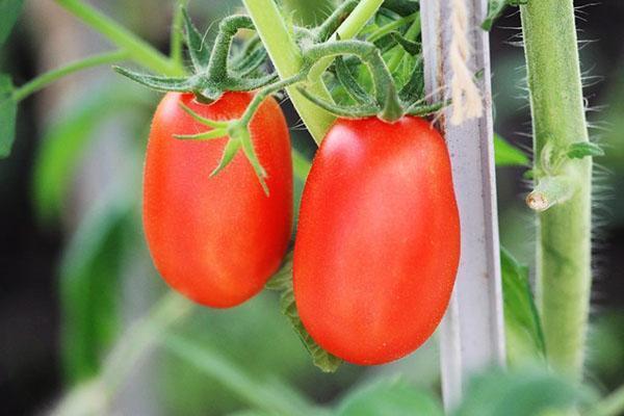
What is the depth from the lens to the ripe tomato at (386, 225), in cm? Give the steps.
Edges: (376, 117), (376, 364)
Physical size across the line of sight ≈ 5.9 cm
Size in the image = 364 - 117 = 247 px
Focal length ≈ 2360 px
Distance from the camera = focal length · physical size / size in the image = 2360 · 5.9 / 247 = 56.4 cm
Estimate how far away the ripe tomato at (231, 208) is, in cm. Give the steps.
Edges: (224, 93), (224, 308)
Physical size across the line of sight ≈ 5.4 cm
Size in the image = 308 - 93 = 215 px
Distance from the camera = focal length · physical size / size in the image = 2360 · 5.4 / 215 = 59.3 cm
